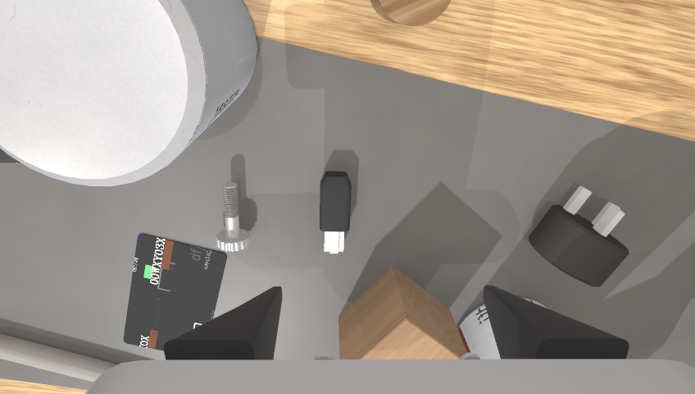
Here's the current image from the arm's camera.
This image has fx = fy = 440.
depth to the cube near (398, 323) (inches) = 9
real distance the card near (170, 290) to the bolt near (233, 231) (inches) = 3
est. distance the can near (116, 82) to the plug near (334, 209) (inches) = 6
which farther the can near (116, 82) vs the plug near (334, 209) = plug
